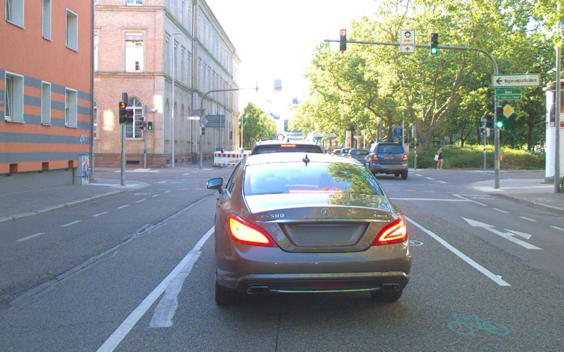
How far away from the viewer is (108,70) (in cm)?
4436

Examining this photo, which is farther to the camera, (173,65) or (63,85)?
(173,65)

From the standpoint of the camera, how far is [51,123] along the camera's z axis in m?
23.1

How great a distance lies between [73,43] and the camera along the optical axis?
25631 mm

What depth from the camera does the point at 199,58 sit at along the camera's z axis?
190 ft

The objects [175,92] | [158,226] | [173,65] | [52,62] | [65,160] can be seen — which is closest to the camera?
[158,226]

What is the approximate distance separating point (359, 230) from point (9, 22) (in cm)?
1692

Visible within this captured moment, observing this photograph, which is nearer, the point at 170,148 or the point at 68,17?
the point at 68,17

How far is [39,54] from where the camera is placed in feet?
71.8

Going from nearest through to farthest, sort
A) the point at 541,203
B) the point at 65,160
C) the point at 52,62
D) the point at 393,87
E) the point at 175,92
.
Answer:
the point at 541,203 → the point at 52,62 → the point at 65,160 → the point at 175,92 → the point at 393,87

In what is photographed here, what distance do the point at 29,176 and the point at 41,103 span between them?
7.44ft

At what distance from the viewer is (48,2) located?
2280 cm

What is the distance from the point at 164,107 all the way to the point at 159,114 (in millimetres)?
558

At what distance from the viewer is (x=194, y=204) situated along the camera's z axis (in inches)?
719

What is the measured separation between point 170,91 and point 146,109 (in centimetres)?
323

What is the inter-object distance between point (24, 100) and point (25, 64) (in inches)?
41.9

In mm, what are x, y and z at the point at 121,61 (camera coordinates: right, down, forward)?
(-10591, -7248, 44369)

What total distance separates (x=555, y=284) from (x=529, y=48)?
40.6 metres

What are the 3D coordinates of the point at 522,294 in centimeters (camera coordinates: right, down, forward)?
(256, 120, 707)

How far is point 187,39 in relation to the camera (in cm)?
5364

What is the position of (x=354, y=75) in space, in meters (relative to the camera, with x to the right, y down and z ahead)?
(7.13, -9.42, 65.03)

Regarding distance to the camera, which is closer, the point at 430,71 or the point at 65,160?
the point at 65,160

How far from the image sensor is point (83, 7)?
26.2 meters
